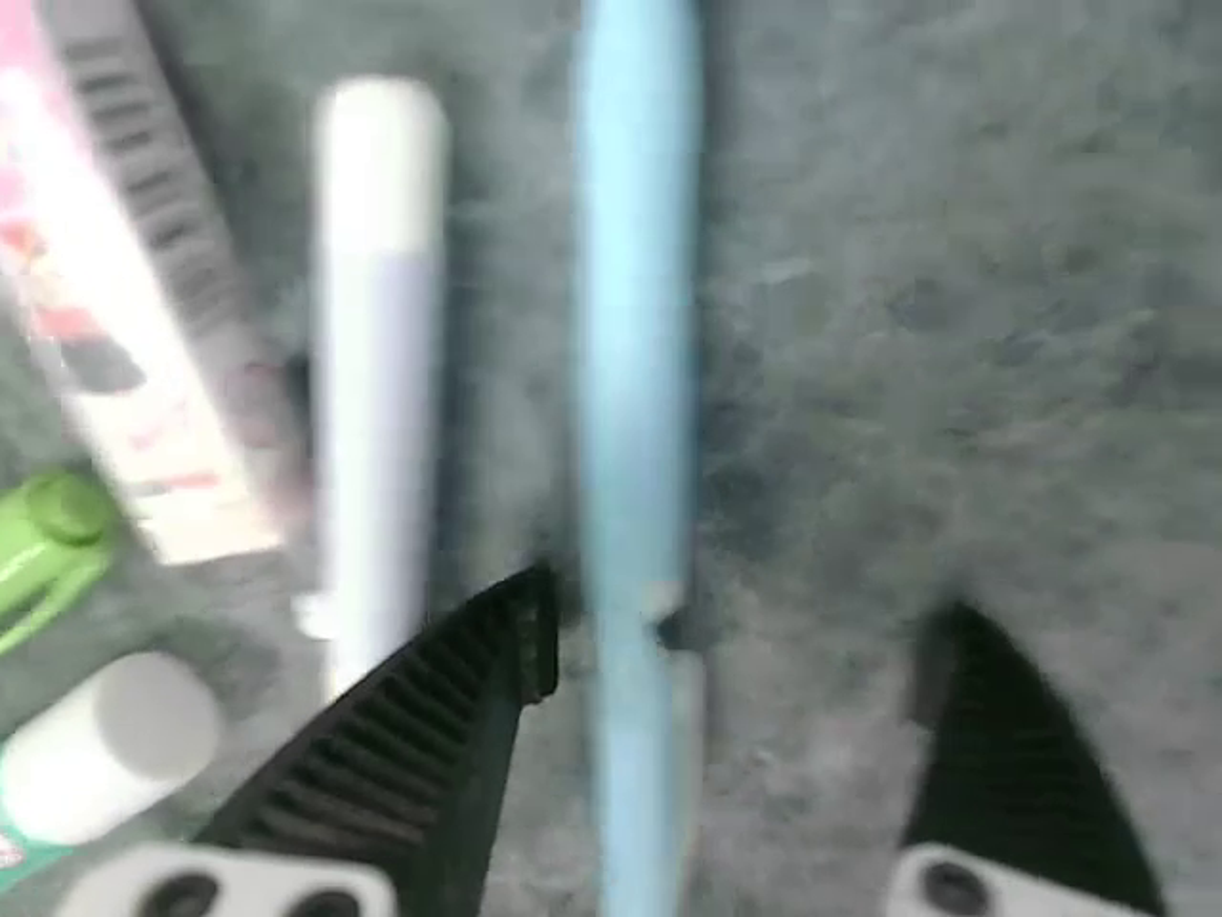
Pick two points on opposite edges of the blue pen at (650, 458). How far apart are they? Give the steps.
Actual span ≈ 1.4 cm
Edges: (579, 458), (694, 458)
Span in pixels = 694 - 579 = 115 px
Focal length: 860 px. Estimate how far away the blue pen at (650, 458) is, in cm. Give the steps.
Depth = focal length · actual span / span in pixels = 860 · 1.4 / 115 = 10.5 cm
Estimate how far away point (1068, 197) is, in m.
0.088
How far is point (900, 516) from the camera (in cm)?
10.6
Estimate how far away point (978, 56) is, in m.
0.083
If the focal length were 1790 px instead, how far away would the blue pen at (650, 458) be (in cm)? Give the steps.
Depth = focal length · actual span / span in pixels = 1790 · 1.4 / 115 = 21.8 cm
